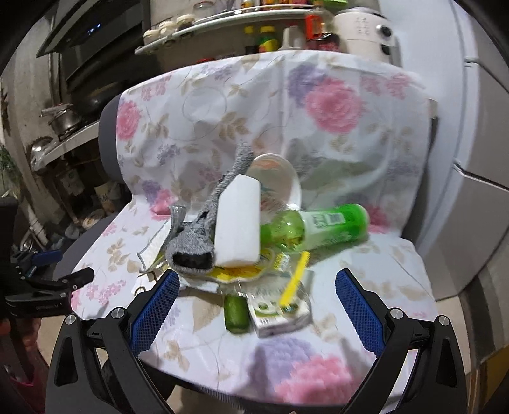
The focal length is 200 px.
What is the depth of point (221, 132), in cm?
35.3
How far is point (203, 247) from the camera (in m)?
0.24
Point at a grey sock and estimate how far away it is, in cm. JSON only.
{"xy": [190, 253], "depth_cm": 21.9}
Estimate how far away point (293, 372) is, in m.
0.17
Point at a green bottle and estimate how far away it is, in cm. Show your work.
Pixel: (294, 230)
Edge pixels: (313, 211), (316, 247)
Apparent span = sqrt((316 - 313)^2 + (247 - 211)^2) = 36 px
Real span: about 5.5 cm
Depth = focal length * real span / apparent span = 200 * 5.5 / 36 = 30.6 cm
